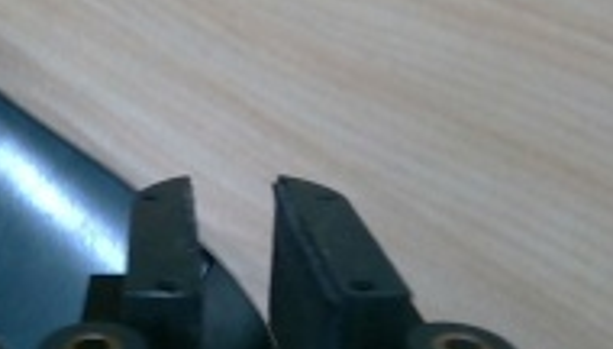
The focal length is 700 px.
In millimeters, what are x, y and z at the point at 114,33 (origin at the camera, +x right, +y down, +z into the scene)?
(-58, -43, 206)

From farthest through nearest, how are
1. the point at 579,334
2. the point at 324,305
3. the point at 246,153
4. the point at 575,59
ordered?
1. the point at 575,59
2. the point at 246,153
3. the point at 579,334
4. the point at 324,305

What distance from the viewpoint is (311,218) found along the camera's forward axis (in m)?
0.088

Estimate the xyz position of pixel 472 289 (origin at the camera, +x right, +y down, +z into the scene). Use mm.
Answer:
(36, 26, 168)

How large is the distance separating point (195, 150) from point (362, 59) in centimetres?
5.5

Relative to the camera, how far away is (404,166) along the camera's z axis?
0.185m

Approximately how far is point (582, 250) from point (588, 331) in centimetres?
2.0

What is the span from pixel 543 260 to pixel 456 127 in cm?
4.0

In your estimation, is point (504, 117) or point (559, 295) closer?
point (559, 295)

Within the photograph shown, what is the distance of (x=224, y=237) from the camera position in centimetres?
17.1

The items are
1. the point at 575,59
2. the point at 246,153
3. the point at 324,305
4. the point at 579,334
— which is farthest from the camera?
the point at 575,59

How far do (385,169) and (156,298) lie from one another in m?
0.116

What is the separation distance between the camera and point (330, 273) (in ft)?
0.256

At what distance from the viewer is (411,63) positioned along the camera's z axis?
0.666 ft

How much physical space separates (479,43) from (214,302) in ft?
0.360

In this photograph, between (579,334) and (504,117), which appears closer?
(579,334)

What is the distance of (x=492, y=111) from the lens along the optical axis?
0.195 m

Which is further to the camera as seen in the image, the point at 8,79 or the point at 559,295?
the point at 8,79

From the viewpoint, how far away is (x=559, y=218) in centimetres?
17.9

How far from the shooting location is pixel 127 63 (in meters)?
0.200

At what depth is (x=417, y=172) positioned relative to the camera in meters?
0.184

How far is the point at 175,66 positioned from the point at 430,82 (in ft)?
0.231

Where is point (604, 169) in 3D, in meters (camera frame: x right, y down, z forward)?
(0.071, -0.001, 0.187)
